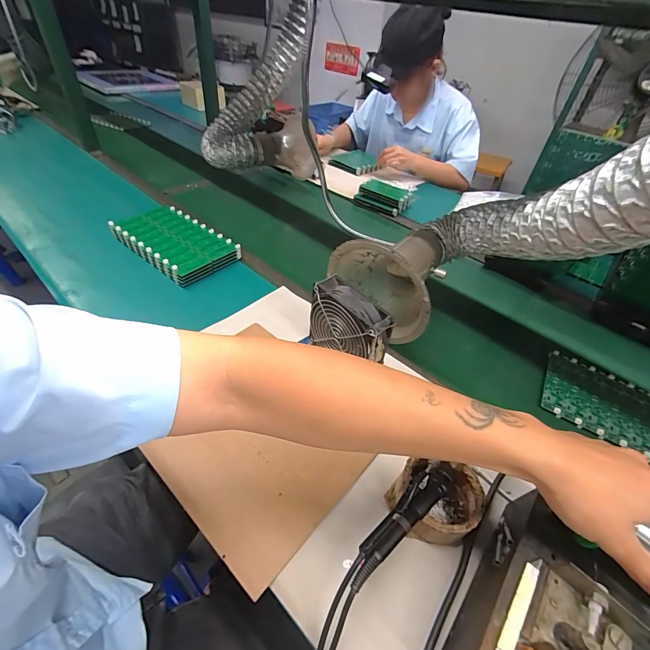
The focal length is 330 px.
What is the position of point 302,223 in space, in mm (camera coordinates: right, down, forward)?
(-60, -264, 868)

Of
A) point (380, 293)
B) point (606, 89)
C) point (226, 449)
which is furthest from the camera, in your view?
point (606, 89)

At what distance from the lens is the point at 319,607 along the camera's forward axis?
1.017 feet

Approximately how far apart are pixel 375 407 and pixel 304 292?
41.2cm

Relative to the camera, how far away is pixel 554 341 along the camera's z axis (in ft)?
1.938

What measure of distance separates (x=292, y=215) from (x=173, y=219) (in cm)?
29.3

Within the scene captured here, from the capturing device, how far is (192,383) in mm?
234

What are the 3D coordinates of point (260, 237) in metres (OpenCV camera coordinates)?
(-0.153, -0.208, 0.794)

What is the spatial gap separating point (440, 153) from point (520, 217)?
92.7cm

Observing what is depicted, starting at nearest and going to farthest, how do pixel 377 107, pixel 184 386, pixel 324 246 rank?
1. pixel 184 386
2. pixel 324 246
3. pixel 377 107

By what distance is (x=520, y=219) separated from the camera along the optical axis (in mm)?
385

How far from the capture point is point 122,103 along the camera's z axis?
5.092 feet

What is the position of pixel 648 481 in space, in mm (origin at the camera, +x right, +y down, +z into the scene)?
(237, 114, 244)

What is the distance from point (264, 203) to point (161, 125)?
2.648ft

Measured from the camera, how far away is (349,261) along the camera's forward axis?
0.521 metres

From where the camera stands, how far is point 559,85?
1.646 meters

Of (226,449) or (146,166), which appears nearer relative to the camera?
(226,449)

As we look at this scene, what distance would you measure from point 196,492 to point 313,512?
13.1 centimetres

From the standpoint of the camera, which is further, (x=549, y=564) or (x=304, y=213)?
(x=304, y=213)

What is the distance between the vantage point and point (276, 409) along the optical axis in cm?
24.9

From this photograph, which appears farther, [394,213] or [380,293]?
[394,213]

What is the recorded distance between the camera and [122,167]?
100.8 centimetres

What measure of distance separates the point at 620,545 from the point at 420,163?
3.588 ft
